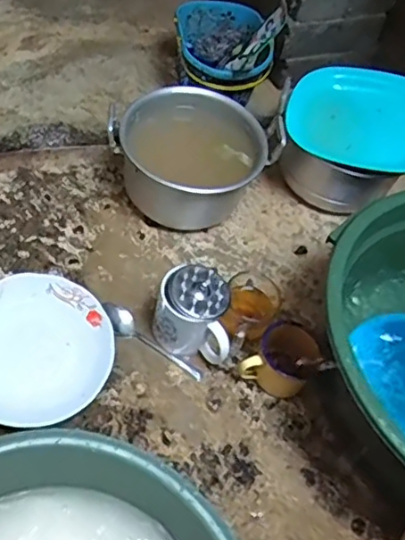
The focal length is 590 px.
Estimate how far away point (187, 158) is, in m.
0.831
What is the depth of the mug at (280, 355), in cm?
72.8
